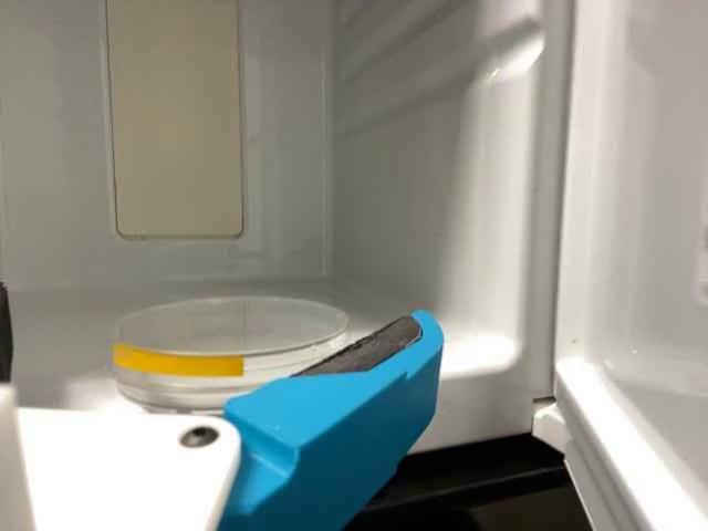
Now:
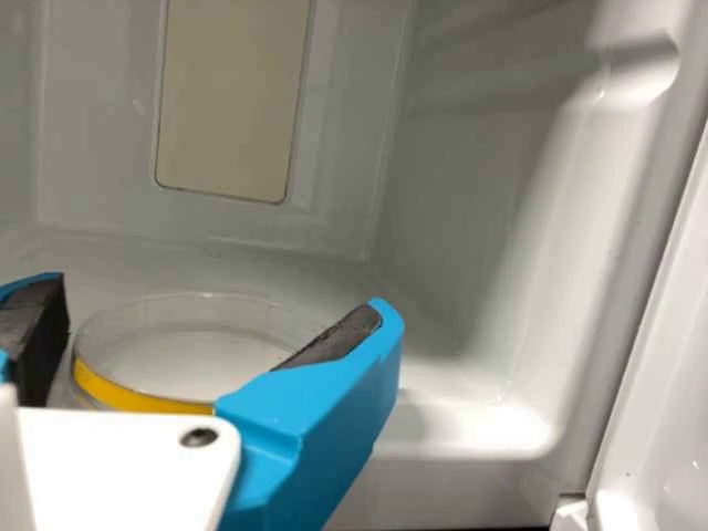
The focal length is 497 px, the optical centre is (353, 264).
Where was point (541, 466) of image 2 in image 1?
[513, 380]
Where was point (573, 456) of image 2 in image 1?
[537, 362]
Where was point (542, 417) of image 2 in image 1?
[505, 335]
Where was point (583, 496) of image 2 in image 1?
[553, 398]
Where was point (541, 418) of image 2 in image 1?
[504, 336]
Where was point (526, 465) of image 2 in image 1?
[499, 376]
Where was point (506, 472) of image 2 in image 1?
[484, 385]
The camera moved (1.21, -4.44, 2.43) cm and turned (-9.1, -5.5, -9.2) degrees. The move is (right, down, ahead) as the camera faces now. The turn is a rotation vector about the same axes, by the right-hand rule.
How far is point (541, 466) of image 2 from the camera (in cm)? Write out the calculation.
In image 1: (513, 380)
Lens distortion: small
Corrected for the turn = (513, 380) rotated by (9.1, 5.5, 9.2) degrees = (547, 330)
Disparity in y = 330 - 466 = -136 px
Pixels from centre = 330 - 264 = 66 px
Depth = (focal length · move down - pixels from centre · move ahead) / disparity = (497 · (-4.44) - 66 · 2.43) / (-136) = (-2206.68 - 160.38) / (-136) = -2367.06 / (-136) = 17.4 cm
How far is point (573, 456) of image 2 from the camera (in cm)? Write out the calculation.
In image 1: (537, 362)
Lens distortion: small
Corrected for the turn = (537, 362) rotated by (9.1, 5.5, 9.2) degrees = (576, 317)
Disparity in y = 317 - 456 = -139 px
Pixels from centre = 317 - 264 = 53 px
Depth = (focal length · move down - pixels from centre · move ahead) / disparity = (497 · (-4.44) - 53 · 2.43) / (-139) = (-2206.68 - 128.79) / (-139) = -2335.47 / (-139) = 16.8 cm
